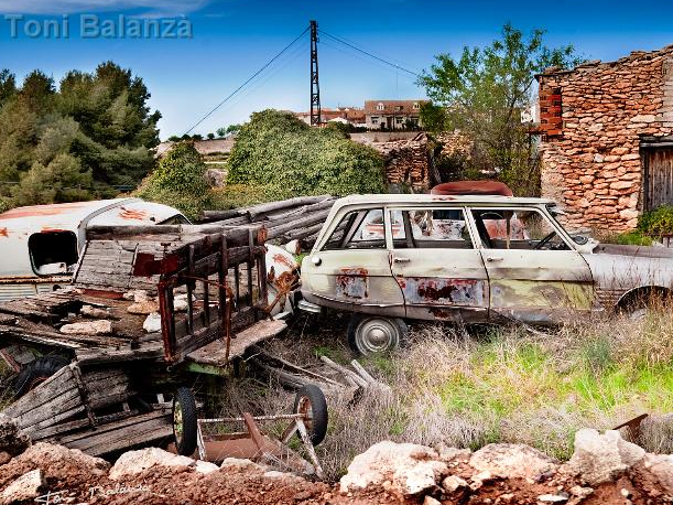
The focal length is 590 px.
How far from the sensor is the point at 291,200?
46.2 feet

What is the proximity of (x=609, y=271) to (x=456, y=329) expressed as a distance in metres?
1.83

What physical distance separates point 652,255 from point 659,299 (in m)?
1.00

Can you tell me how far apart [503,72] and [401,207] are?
16.0 m

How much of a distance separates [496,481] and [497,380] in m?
2.26

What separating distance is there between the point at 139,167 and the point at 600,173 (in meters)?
18.3

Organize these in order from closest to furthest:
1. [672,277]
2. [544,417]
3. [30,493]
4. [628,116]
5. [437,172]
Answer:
[30,493] → [544,417] → [672,277] → [628,116] → [437,172]

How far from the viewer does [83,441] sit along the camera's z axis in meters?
5.01

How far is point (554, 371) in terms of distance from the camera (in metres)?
5.65

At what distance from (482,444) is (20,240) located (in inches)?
303

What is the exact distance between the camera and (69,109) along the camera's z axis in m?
23.9

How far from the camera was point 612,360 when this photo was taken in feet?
18.4

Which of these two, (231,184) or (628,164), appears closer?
(628,164)

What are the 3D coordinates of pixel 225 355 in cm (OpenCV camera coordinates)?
(-102, 95, 549)

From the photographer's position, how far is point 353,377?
6.00 meters

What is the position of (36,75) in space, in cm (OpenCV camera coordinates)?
(-1314, -777, 2628)

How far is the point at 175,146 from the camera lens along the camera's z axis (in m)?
15.6

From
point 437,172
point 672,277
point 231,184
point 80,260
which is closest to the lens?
point 672,277

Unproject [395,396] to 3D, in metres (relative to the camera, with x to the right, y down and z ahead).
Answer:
(0.57, 1.37, 5.64)

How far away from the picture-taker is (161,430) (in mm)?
5287

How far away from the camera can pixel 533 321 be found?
6.57 meters

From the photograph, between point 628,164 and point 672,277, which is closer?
point 672,277

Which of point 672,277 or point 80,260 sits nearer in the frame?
point 672,277
